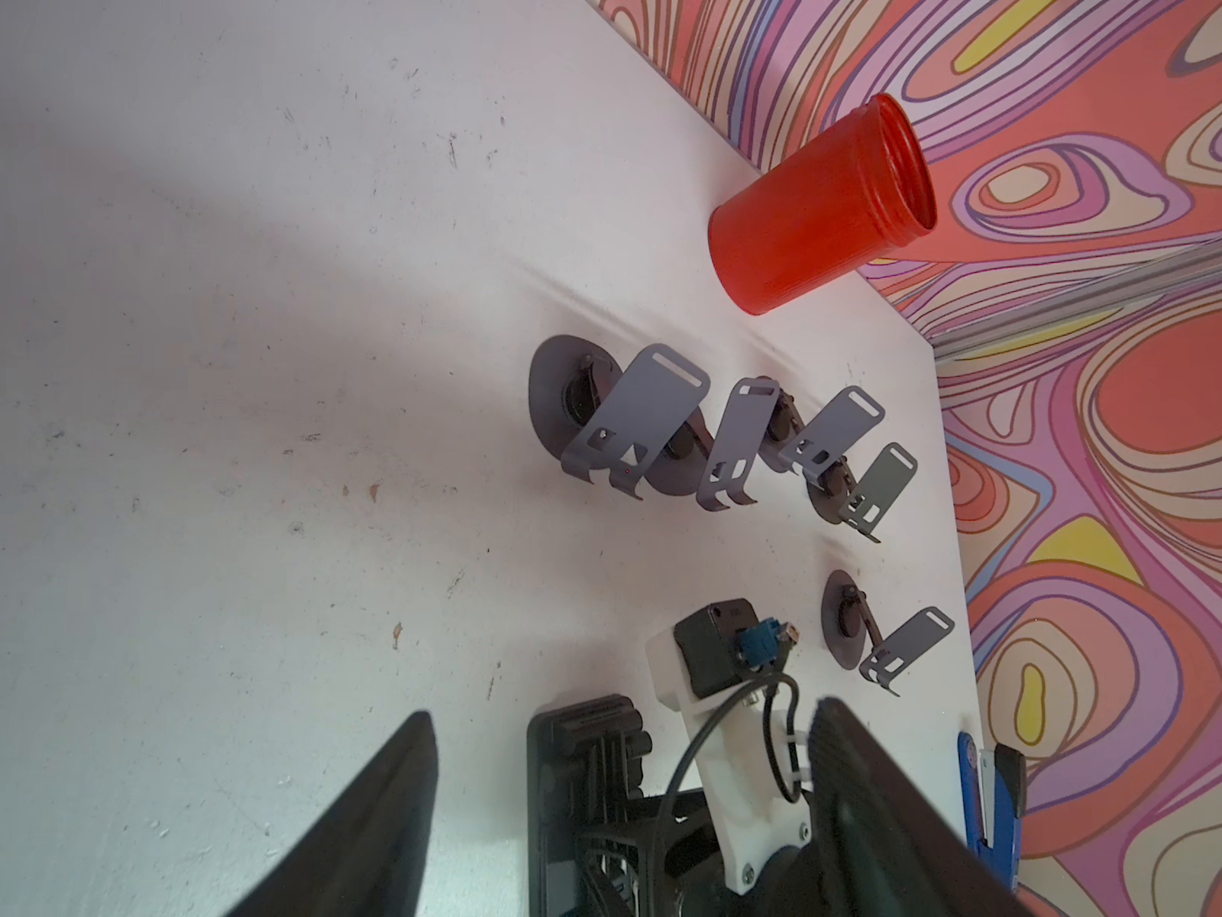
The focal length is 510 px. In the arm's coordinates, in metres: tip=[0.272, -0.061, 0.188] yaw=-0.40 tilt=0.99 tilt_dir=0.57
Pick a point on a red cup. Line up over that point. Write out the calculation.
Red cup: at (841, 205)
Spot straight below the gripper: (344, 669)
Gap right in the picture ≈ 0.278 m
Gap up in the picture ≈ 0.299 m
Picture right, in the arm's axes = (cos(yaw), sin(yaw)) = (cos(-0.40), sin(-0.40)) = (0.921, -0.389)
Picture up, in the arm's axes = (-sin(yaw), cos(yaw)) = (0.389, 0.921)
Move = gap right × picture right + gap up × picture up = 0.278 × (0.921, -0.389) + 0.299 × (0.389, 0.921) = (0.372, 0.167) m
Goal = tip + move = (0.272, -0.061) + (0.372, 0.167) = (0.644, 0.106) m
Length of the move = √(0.372² + 0.167²) = 0.408 m
Lined up before moving (within 0.02 m)? 0.408 ≥ 0.02, so no
